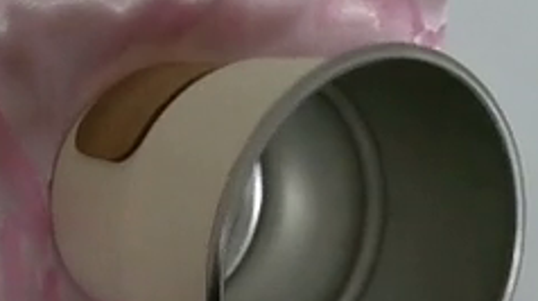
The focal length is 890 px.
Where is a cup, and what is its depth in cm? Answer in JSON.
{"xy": [326, 247], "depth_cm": 21.1}
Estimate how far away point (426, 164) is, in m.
0.189
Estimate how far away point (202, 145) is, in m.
0.152
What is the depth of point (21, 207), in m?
0.195
